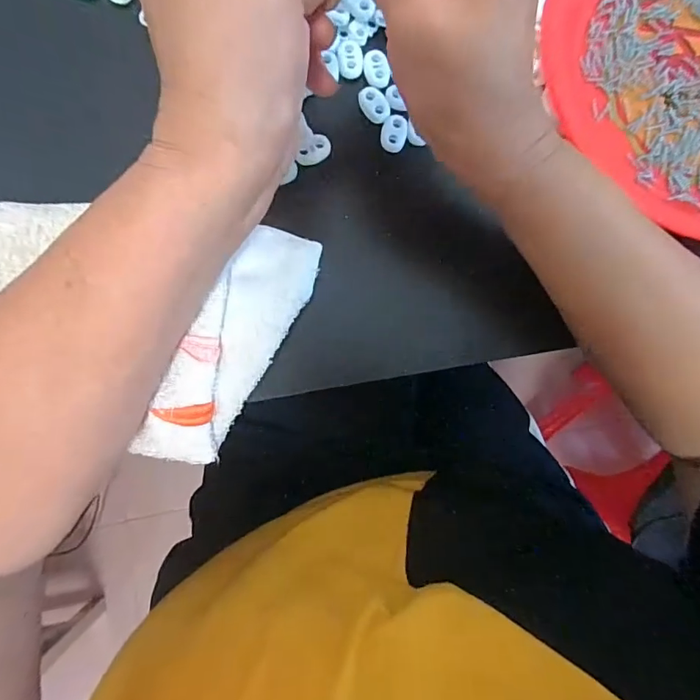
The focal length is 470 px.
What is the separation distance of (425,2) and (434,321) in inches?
6.95

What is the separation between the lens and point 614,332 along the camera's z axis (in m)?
0.227

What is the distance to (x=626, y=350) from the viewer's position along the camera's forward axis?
0.750ft

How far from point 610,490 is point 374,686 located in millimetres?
516

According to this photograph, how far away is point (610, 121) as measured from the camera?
283mm

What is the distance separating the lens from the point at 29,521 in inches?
8.10

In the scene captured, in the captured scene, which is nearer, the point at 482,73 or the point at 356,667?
the point at 482,73

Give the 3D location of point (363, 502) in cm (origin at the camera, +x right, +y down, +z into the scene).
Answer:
(1.1, 9.6, 30.2)

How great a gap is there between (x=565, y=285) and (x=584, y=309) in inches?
0.65

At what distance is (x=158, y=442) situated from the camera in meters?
0.250

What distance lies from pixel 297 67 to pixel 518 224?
4.52 inches

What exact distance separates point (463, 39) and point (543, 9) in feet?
0.549

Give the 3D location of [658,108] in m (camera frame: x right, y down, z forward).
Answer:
(0.202, -0.159, 0.283)

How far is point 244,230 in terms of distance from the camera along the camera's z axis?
204 mm

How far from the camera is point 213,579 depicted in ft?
0.911

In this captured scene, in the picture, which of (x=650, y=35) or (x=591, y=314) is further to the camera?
(x=650, y=35)

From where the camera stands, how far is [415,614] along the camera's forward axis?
0.222 meters

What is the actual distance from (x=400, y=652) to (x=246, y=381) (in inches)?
5.79

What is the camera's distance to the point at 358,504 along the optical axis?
0.302m

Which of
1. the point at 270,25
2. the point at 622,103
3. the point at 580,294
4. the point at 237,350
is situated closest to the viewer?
the point at 270,25

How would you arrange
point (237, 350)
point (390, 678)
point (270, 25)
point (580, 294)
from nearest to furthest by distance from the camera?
point (270, 25)
point (390, 678)
point (580, 294)
point (237, 350)

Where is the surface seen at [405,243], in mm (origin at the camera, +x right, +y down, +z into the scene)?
(37, -69, 295)

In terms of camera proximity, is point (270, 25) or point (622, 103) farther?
point (622, 103)
